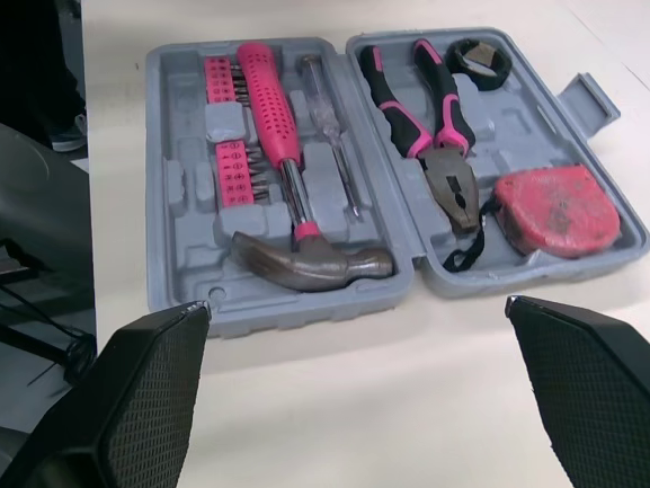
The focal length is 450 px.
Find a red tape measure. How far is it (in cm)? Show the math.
Position in the image: (557, 207)
Edges: (500, 221), (614, 204)
Apparent span = sqrt((614 - 500)^2 + (221 - 204)^2) = 115 px
Real span: about 6.0 cm
Depth = focal length * real span / apparent span = 450 * 6.0 / 115 = 23.5 cm
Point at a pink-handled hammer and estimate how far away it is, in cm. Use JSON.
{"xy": [293, 203], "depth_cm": 23.0}
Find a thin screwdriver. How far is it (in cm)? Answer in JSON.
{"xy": [331, 135], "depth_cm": 25.8}
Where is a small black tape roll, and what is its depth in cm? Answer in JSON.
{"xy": [483, 59], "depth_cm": 31.2}
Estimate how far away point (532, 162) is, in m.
0.26
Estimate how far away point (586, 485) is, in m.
0.07
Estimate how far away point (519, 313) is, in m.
0.10
